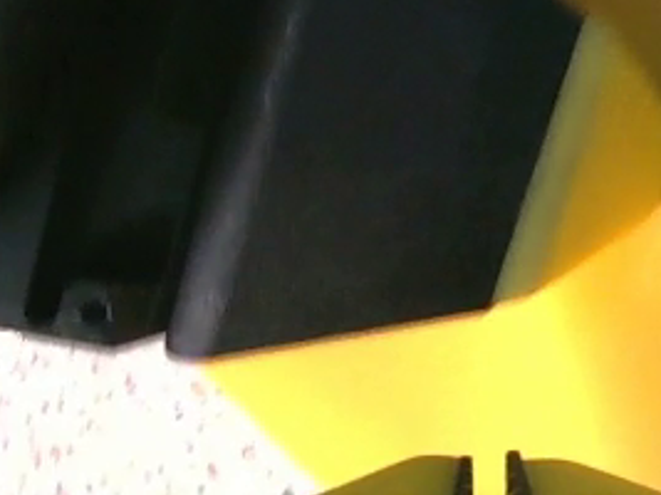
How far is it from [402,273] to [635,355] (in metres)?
0.055

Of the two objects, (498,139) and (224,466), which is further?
(224,466)

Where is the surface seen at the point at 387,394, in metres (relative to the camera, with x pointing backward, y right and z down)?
(-0.179, 0.011, 0.026)

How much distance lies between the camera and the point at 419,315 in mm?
111

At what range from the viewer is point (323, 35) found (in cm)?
9.8

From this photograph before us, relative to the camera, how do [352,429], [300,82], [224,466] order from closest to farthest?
[300,82] → [352,429] → [224,466]

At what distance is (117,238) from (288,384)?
91 millimetres

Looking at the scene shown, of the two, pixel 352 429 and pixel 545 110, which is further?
pixel 352 429

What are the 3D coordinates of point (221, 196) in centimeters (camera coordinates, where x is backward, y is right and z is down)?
(-10.4, -1.1, -0.5)

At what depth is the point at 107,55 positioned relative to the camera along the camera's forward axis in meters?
0.104

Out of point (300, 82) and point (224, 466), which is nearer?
point (300, 82)

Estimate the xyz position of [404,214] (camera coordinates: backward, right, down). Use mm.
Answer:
(-106, 8, -4)

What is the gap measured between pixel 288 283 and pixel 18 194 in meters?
0.029

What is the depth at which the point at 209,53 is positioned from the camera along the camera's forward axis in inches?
4.06

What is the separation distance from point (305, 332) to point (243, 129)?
0.023 m

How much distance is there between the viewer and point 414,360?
17.4 centimetres

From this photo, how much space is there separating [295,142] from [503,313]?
71mm

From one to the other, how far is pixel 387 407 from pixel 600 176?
0.255 ft

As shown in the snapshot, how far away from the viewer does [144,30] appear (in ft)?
0.335

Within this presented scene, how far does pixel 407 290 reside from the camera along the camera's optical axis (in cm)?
10.9

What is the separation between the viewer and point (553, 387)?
0.156m

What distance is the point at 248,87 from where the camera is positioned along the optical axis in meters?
0.102

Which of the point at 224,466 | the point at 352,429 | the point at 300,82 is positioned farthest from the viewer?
the point at 224,466
